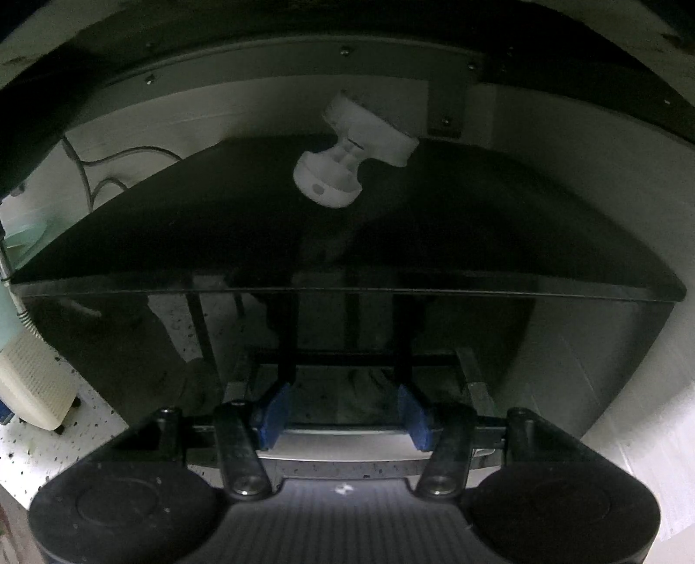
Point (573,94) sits 21.2 centimeters from the camera.
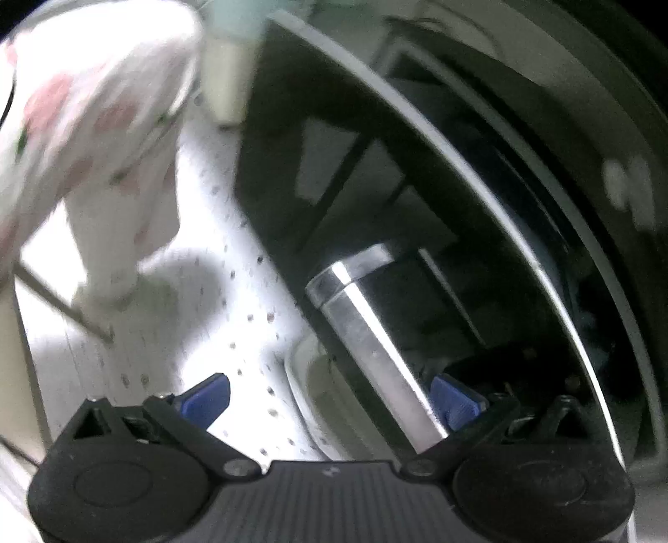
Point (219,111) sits 83.2 centimeters from the camera.
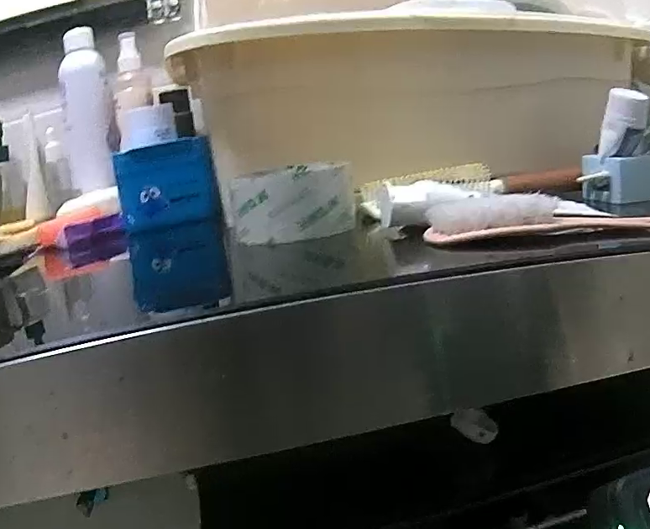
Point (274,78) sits 47.3 centimeters from the camera.
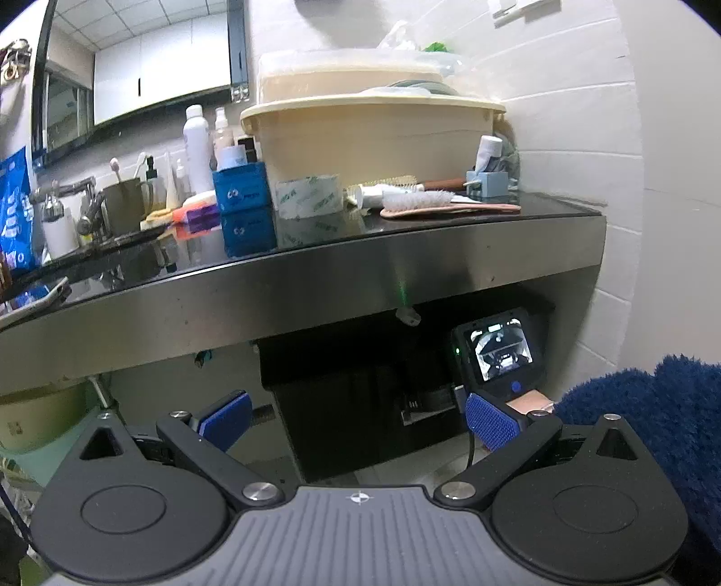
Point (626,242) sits 34.6 centimeters from the camera.
